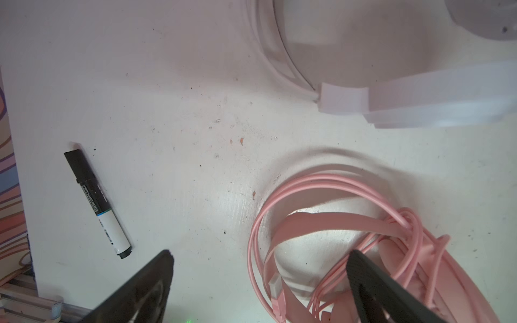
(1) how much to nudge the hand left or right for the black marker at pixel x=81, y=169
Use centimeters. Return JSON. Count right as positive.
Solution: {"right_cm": -22.0}
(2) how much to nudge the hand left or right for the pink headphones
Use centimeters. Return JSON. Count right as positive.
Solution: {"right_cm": 13.7}
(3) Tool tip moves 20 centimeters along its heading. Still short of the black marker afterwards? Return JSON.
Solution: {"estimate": false}
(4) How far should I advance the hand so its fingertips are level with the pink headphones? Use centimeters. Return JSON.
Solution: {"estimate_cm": 3.7}
